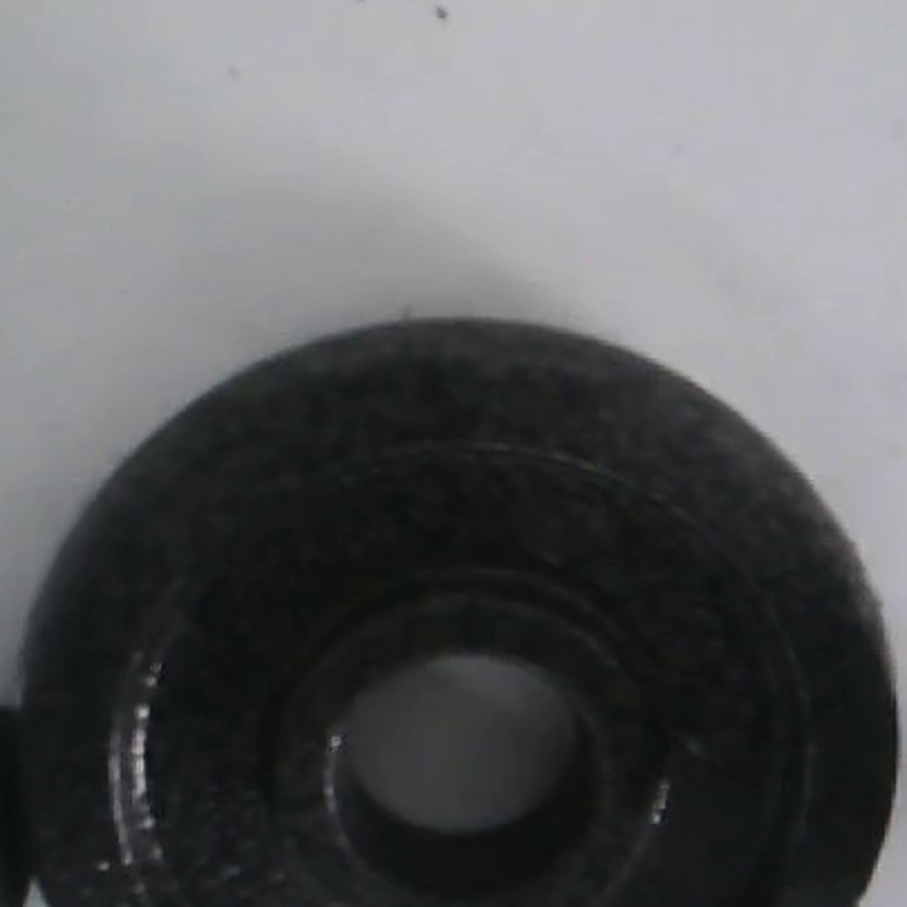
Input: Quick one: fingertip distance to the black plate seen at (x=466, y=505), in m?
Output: Around 0.03 m to the black plate seen at (x=466, y=505).
